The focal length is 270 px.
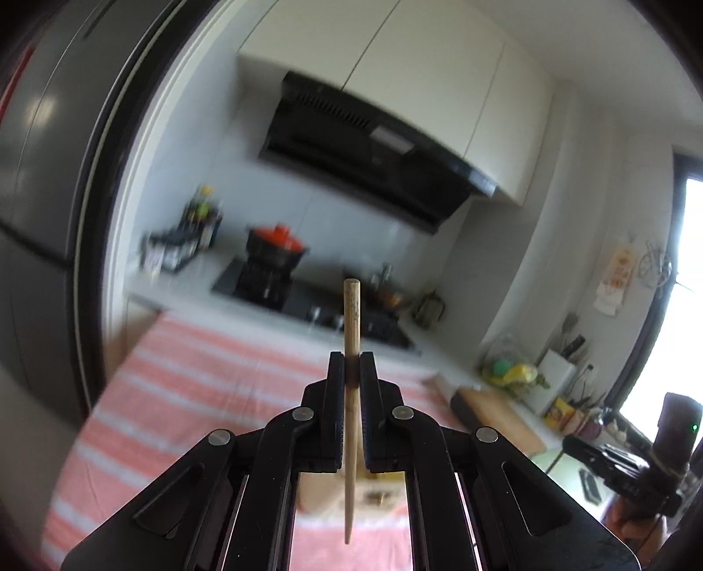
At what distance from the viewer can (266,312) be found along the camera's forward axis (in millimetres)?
771

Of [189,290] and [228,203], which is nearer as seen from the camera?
[189,290]

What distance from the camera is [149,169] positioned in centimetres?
47.5

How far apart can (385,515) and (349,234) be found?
1.124 metres

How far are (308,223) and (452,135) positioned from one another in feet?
2.373

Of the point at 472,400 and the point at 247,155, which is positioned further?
the point at 247,155

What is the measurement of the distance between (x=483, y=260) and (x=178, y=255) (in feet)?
4.033

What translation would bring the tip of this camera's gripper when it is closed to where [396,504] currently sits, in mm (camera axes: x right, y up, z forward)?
(70, -285, 177)

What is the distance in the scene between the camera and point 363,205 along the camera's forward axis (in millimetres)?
1222

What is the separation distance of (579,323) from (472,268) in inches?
23.64

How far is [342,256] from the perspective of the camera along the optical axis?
4.193 ft

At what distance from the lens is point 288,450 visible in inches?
2.46

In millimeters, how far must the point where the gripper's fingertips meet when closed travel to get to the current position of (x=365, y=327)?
864

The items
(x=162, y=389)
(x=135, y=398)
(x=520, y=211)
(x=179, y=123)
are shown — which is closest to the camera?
(x=135, y=398)

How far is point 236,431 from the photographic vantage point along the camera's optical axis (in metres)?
0.395

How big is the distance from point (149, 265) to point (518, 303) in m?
1.338

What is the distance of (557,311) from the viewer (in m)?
0.876

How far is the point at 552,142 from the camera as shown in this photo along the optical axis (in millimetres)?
839

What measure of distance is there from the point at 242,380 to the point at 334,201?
0.903 m

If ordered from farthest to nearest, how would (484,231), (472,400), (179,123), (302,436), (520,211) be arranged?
(484,231)
(520,211)
(472,400)
(179,123)
(302,436)

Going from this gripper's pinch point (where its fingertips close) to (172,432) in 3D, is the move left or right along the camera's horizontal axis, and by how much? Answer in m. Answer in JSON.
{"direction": "left", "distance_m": 0.282}

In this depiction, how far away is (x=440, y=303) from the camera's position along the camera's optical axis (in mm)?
1302

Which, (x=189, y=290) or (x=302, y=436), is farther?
(x=189, y=290)

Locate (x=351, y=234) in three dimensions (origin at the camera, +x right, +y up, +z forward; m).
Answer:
(0.011, 0.263, 1.255)

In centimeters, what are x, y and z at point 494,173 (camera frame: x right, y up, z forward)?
(58.5, 47.2, 90.3)

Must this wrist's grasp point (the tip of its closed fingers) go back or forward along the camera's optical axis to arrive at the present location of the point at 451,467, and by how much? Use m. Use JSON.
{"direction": "back", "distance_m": 0.076}

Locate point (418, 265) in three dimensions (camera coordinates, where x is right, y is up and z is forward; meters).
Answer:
(0.364, 0.135, 1.384)
